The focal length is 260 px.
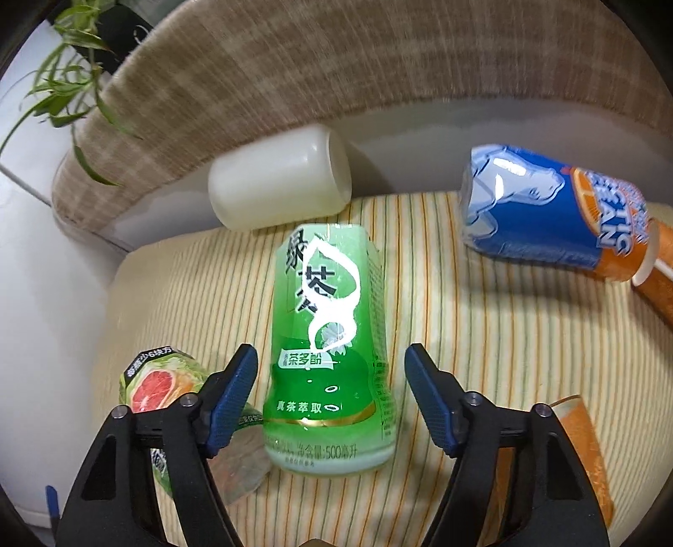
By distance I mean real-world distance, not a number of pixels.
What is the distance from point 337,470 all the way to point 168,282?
0.271m

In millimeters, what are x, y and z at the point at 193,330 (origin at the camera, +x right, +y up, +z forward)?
(-130, -48, 216)

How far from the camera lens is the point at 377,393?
9.9 cm

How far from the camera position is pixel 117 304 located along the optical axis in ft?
1.002

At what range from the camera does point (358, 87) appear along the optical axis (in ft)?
0.432

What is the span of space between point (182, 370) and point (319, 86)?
0.199 metres

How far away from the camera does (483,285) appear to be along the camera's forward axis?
0.141 meters

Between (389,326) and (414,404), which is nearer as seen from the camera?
(414,404)

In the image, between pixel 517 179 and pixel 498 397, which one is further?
pixel 498 397

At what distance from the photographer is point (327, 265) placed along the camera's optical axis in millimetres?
118

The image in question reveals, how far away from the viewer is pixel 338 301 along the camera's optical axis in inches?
4.39

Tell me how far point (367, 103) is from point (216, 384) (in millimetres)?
181

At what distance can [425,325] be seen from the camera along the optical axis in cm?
14.7

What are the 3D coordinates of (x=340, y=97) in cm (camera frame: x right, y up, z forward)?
(0.6, 12.1, 14.1)

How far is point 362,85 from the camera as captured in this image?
0.130m

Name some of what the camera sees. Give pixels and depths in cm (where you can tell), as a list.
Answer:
- grapefruit-print cup (155, 383): 12.0 cm
- blue-and-orange cup (551, 219)
- plaid-covered sill (294, 71): 12.2 cm
- orange cup (583, 446)
- white cup (279, 185): 16.1 cm
- green cup (330, 349): 10.2 cm

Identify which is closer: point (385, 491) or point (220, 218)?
point (385, 491)

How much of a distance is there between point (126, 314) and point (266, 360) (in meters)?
0.265
